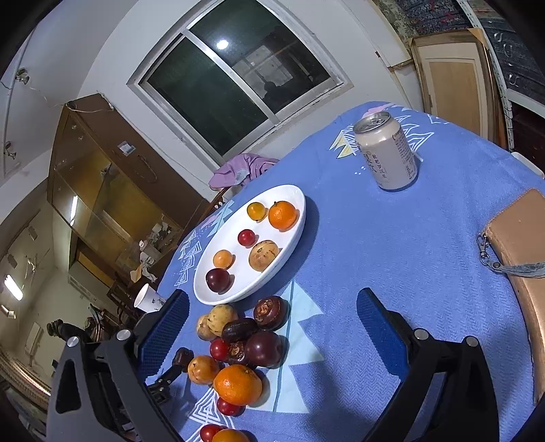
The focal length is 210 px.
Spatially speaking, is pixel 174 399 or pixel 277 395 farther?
pixel 174 399

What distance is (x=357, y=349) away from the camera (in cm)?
15.0

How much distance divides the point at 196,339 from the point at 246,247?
0.194 metres

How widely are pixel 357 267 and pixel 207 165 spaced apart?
1515 mm

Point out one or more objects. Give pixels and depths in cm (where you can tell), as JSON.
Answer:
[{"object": "big orange", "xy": [237, 385], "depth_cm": 15.5}, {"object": "white oval plate", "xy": [292, 193], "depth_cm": 36.5}, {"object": "drink can", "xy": [387, 151], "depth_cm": 20.1}, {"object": "clasp", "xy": [483, 246]}]

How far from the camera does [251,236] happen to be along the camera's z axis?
1.228 ft

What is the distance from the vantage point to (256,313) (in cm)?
23.6

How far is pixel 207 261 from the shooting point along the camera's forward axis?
0.424 metres

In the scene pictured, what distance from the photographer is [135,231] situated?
4.749 ft

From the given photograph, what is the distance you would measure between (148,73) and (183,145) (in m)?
0.741

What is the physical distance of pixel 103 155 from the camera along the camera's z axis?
0.953 m

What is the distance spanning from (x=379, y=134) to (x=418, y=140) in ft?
0.379

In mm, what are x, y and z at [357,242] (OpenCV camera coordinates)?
(98, 13, 233)

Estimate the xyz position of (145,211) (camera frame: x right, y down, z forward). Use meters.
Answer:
(-0.910, -0.144, 1.289)

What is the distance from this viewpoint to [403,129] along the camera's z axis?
288mm

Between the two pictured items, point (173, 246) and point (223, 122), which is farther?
point (223, 122)

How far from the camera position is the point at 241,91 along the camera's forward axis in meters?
1.239

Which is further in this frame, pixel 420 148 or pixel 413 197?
pixel 420 148
